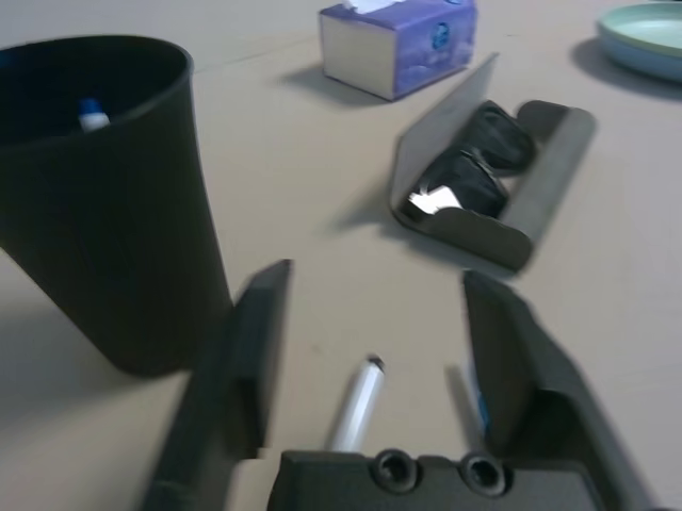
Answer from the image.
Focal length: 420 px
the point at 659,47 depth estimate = 0.375 m
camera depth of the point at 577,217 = 0.266 m
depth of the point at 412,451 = 0.168 m
